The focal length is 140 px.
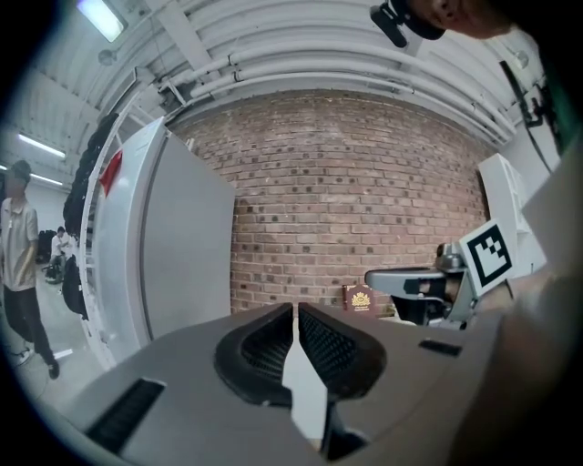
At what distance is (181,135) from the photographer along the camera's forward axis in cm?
102.9

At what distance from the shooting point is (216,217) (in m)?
0.61

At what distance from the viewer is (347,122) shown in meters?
0.82

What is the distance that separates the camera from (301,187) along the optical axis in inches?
31.53

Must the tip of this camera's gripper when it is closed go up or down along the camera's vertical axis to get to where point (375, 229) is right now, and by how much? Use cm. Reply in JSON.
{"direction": "up", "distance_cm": 6.8}

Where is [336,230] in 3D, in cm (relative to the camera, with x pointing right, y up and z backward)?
(24.5, 0.9, -75.1)

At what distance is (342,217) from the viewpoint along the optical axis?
755 millimetres

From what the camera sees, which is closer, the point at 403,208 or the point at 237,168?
the point at 403,208

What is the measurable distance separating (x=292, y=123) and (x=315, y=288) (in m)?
1.15

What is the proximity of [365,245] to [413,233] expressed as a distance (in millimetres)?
339

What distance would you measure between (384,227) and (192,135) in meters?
1.81

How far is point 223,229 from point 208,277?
0.25 meters

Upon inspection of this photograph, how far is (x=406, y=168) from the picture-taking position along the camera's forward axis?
0.73 meters

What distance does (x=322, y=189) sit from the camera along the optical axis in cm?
78.4

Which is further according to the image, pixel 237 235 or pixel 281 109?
pixel 281 109

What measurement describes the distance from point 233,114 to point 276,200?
99.9 centimetres

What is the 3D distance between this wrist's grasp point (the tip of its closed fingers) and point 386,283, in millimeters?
118

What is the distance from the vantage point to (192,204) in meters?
0.45

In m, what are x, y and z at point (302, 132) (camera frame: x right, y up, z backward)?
(0.069, 0.712, -0.845)

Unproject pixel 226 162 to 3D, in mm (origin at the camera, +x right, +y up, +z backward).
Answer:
(-495, 520, -893)

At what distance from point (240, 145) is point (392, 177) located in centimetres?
109.8

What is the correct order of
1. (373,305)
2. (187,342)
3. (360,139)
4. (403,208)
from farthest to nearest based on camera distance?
(360,139), (403,208), (373,305), (187,342)

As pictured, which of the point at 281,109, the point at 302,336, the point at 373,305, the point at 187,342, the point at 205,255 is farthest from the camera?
the point at 281,109

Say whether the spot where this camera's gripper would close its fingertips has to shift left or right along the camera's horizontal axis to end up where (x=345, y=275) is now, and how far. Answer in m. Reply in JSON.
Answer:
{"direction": "right", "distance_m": 0.286}

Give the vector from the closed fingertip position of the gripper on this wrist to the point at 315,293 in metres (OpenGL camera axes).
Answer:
(0.119, -0.292, -0.618)

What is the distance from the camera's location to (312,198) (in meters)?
0.79

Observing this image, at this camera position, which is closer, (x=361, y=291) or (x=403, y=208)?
(x=361, y=291)
